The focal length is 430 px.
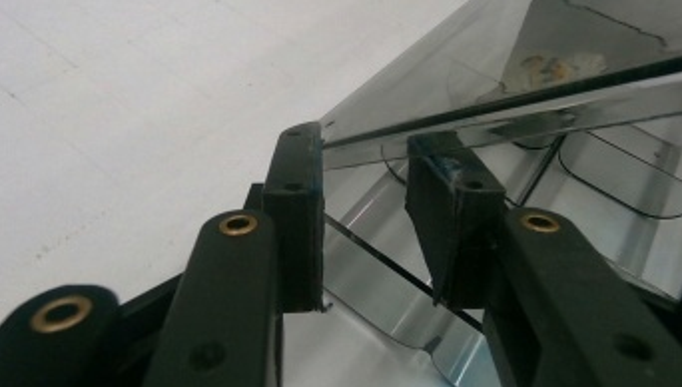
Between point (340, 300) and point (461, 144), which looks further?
point (340, 300)

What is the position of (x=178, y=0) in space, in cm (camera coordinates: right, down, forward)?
(-9.7, -11.4, 25.5)

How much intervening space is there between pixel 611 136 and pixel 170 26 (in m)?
0.246

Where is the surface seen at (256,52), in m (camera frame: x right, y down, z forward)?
(-0.046, -0.077, 0.235)

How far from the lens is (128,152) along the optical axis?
18.6cm

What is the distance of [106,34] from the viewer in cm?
23.0

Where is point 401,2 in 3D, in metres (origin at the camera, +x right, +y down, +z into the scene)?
(0.040, -0.124, 0.280)

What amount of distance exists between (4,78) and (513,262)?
0.239m

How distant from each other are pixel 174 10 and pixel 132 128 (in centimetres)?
9.5

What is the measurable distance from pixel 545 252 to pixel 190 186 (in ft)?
0.481

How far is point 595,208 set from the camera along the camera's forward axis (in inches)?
7.70

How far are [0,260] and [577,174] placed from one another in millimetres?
241

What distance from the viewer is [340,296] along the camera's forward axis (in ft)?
0.518

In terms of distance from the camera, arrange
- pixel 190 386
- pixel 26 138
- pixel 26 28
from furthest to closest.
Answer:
pixel 26 28 > pixel 26 138 > pixel 190 386

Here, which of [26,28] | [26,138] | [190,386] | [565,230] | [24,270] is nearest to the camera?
[190,386]

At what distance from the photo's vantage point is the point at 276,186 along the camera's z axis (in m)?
0.082

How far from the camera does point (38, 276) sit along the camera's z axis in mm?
150

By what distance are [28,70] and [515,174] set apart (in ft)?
0.782

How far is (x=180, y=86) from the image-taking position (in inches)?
8.38

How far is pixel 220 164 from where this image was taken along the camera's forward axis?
0.188 metres

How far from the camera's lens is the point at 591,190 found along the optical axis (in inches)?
7.93

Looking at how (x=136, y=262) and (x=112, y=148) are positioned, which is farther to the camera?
(x=112, y=148)

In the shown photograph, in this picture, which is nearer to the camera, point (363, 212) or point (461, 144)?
point (461, 144)
